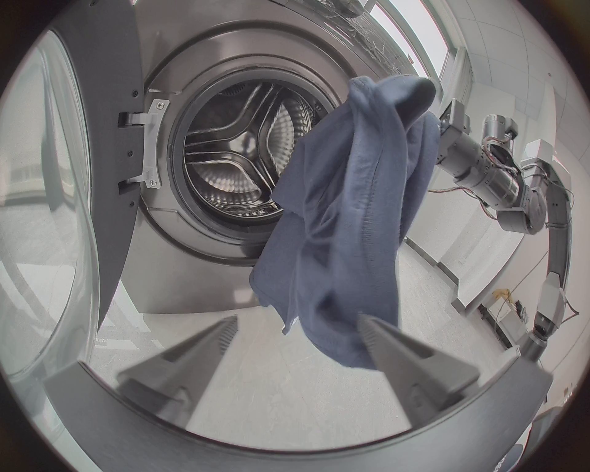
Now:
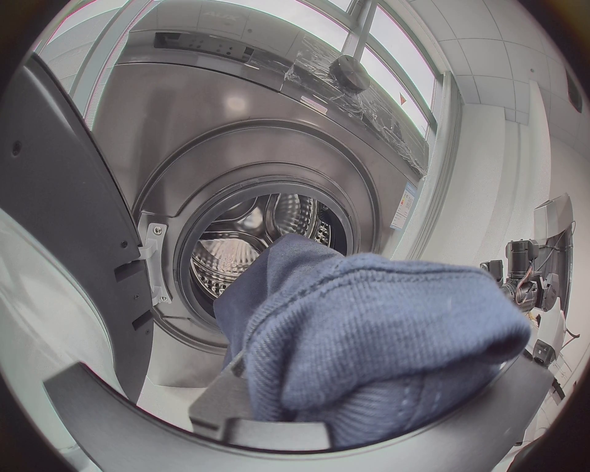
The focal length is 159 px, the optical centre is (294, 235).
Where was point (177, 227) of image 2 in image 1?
[178, 102]
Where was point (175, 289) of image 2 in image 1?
[166, 171]
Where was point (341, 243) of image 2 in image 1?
hidden
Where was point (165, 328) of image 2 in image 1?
[150, 222]
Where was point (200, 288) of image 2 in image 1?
[192, 189]
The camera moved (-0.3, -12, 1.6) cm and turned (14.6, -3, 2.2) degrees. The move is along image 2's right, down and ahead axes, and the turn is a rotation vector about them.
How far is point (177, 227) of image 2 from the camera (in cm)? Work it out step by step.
In image 1: (178, 102)
Lens distortion: too large to triangulate
Depth ≈ 17.5 cm
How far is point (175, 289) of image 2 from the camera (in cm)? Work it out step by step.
In image 1: (166, 171)
Lens distortion: too large to triangulate
Depth ≈ 20.2 cm
